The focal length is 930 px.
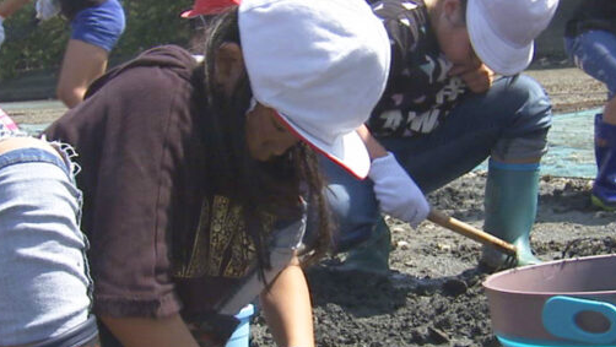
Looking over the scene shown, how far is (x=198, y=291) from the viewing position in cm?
188

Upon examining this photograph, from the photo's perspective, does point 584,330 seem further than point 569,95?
No

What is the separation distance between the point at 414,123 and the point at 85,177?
159cm

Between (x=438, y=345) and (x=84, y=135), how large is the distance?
124 cm

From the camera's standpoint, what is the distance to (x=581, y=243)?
3213 millimetres

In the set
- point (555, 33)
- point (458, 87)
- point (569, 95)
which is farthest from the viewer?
point (555, 33)

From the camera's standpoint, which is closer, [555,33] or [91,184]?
[91,184]

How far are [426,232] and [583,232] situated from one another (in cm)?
66

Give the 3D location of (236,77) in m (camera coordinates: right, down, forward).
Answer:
(-0.12, -0.17, 1.63)

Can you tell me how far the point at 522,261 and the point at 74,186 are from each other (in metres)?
1.82

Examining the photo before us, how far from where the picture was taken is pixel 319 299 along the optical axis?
2911 mm

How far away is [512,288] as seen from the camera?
68.6 inches

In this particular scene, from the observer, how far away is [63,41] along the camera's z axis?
106 ft

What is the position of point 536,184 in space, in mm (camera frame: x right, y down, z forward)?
(792, 38, 3173)

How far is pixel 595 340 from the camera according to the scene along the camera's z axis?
4.81 feet

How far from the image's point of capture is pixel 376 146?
2871 millimetres

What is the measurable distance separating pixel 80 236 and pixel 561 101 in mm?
7203

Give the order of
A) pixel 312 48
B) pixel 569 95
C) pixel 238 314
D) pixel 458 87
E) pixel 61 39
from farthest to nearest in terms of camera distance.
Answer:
pixel 61 39 > pixel 569 95 > pixel 458 87 > pixel 238 314 > pixel 312 48

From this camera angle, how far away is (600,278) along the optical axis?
1818 mm

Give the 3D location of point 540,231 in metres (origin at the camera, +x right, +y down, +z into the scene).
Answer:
(0.92, 0.23, 3.63)

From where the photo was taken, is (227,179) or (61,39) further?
(61,39)

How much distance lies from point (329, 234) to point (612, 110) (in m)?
2.30

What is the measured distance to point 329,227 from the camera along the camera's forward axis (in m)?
1.99
